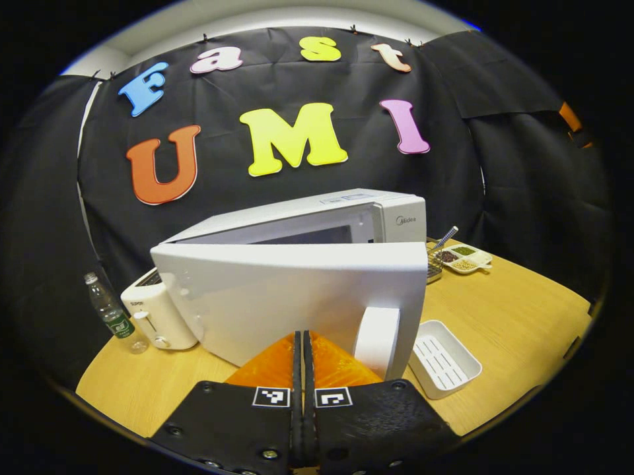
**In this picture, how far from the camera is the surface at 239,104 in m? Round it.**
0.58

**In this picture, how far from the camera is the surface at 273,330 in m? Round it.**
0.17

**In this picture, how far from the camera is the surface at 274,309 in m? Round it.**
0.15

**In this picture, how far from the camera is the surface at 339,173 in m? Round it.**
0.72

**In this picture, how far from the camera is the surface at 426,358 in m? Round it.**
0.23

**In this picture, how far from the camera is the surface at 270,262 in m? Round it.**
0.14

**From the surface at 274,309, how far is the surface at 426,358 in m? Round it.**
0.25

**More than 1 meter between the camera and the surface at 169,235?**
no

